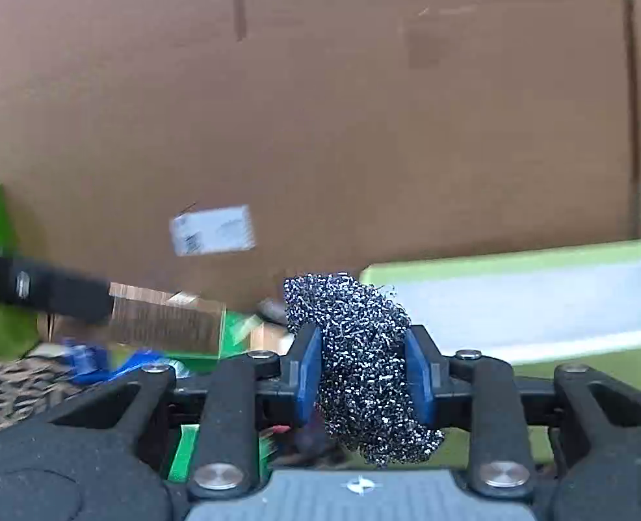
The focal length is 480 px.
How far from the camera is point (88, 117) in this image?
444mm

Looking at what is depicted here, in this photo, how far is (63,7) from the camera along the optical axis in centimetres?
40.7

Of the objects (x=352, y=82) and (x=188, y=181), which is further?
(x=188, y=181)

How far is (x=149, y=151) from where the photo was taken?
443 mm

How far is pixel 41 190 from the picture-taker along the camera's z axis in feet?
1.608

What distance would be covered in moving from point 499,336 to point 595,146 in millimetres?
191

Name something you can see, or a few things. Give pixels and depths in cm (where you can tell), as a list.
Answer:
- open light green shoebox [562,318]: 39.6 cm
- copper box [166,315]
- steel wool scrubber [361,363]: 12.8 cm

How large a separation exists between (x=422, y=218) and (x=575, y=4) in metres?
0.233

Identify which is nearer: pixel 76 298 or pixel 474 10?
pixel 76 298

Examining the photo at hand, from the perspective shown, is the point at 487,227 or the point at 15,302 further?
the point at 487,227

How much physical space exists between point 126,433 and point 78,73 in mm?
475

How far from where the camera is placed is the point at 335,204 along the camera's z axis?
0.426 metres

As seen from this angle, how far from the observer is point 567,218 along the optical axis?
39.1 centimetres

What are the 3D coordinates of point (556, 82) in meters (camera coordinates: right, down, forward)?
(0.197, -0.147, 0.352)

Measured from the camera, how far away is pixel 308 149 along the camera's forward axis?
0.413 m

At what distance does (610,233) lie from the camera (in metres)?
0.388

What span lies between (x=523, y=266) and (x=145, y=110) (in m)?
0.376

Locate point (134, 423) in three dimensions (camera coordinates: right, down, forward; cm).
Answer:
(-3.1, 2.7, 7.2)
